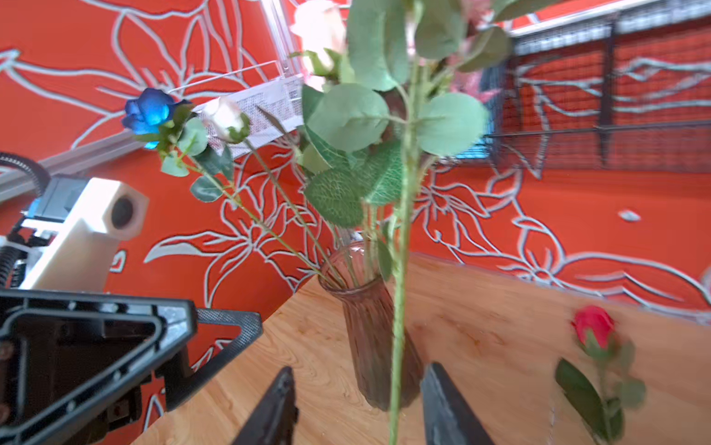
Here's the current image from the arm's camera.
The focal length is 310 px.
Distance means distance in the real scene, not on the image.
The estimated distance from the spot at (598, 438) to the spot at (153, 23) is 34 inches.
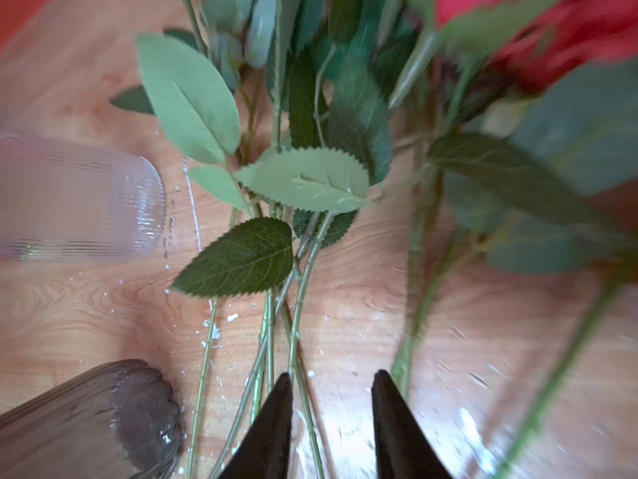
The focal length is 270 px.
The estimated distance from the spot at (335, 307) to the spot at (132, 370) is 7 inches.
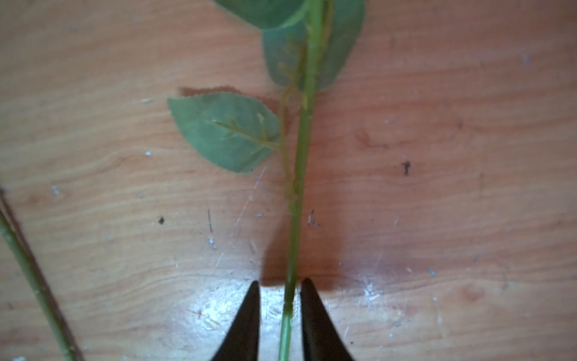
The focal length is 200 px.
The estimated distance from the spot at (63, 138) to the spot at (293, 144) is 5 inches.
